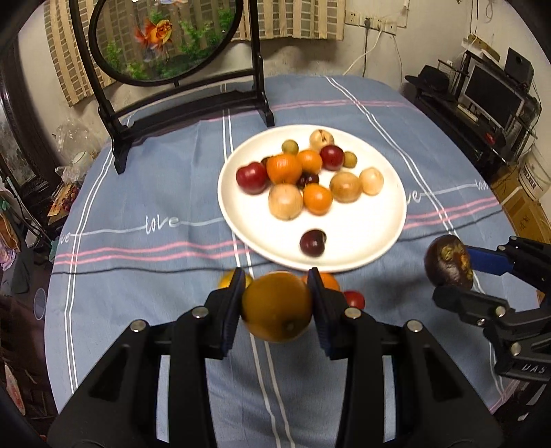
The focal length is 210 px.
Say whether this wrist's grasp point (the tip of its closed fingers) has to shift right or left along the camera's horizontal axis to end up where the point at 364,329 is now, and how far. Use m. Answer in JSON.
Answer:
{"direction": "right", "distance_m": 0.033}

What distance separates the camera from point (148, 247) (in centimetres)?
25.1

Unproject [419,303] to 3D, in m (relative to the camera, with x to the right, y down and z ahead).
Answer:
(0.173, 0.102, 0.196)

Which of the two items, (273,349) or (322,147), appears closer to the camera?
(273,349)

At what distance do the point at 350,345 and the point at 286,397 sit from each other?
15.7cm

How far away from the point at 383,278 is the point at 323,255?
0.080m

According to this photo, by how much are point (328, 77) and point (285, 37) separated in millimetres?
507

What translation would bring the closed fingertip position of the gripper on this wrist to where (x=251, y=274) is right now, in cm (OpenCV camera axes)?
(-2.7, 2.8, 10.0)

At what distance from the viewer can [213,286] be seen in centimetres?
22.1

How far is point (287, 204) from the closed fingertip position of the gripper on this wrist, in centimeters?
12.8

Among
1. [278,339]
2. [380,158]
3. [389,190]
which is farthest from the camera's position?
[380,158]

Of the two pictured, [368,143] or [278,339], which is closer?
[278,339]

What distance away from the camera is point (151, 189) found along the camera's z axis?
311mm

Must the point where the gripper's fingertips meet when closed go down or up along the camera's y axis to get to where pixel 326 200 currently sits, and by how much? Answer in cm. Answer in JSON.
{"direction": "up", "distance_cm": 5.6}

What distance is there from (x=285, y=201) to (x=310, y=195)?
1.24 inches

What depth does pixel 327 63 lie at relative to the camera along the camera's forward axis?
87.0 centimetres

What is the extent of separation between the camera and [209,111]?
0.400 m

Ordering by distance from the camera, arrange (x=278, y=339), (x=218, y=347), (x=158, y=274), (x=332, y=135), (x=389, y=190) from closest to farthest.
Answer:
(x=218, y=347)
(x=278, y=339)
(x=158, y=274)
(x=389, y=190)
(x=332, y=135)

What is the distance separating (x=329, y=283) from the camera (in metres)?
0.188

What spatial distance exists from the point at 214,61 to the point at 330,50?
0.587 meters

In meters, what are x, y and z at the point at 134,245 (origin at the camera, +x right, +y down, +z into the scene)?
(-0.201, 0.038, 0.252)

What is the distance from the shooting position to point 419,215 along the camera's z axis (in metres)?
0.261

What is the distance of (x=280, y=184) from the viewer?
10.18 inches

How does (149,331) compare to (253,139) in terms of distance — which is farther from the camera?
(253,139)

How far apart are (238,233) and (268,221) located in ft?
0.172

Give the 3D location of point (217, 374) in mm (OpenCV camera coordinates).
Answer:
(-59, 158, 166)

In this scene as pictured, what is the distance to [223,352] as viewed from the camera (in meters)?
0.064
